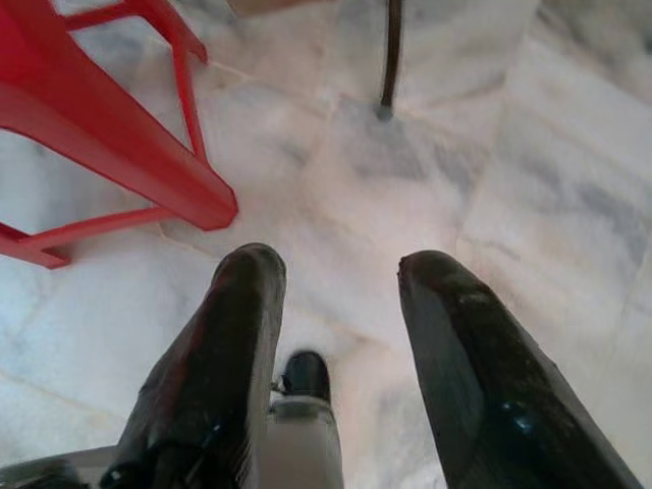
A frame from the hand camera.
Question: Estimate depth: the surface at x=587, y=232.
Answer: 66.0 cm

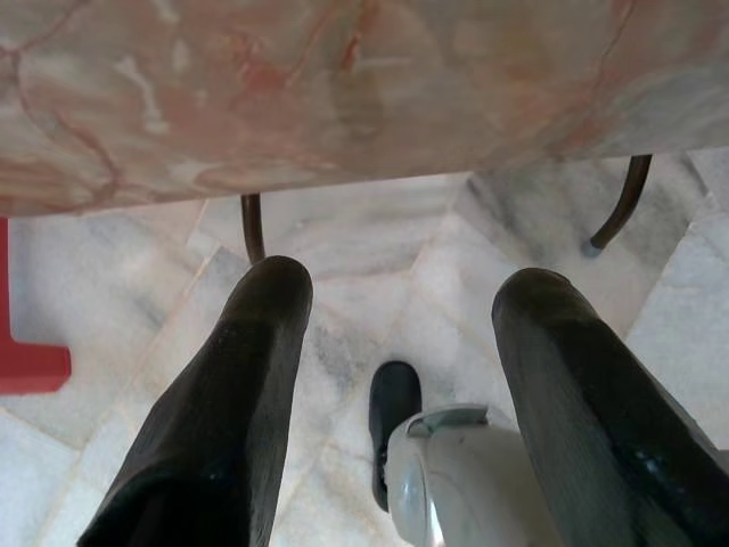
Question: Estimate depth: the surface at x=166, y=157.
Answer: 29.8 cm

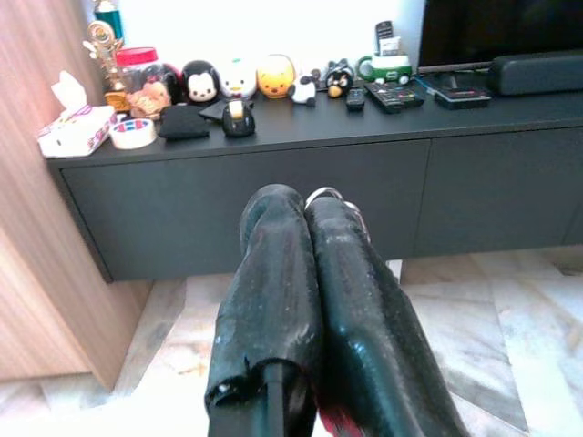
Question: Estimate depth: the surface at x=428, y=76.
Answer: 99.6 cm

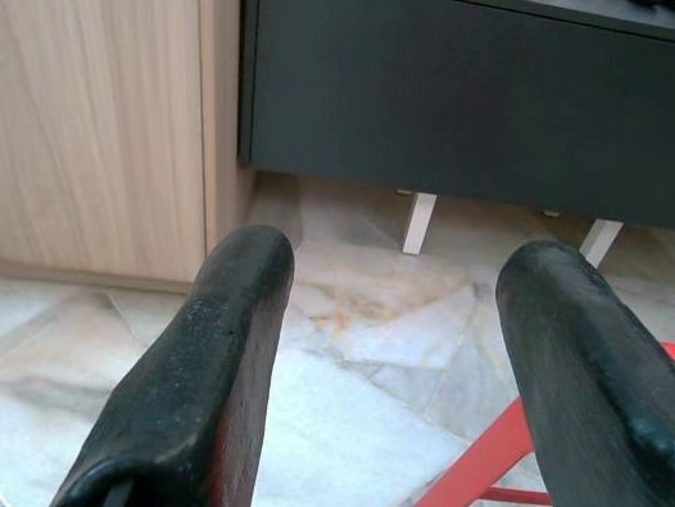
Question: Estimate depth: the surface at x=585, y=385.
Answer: 6.8 cm

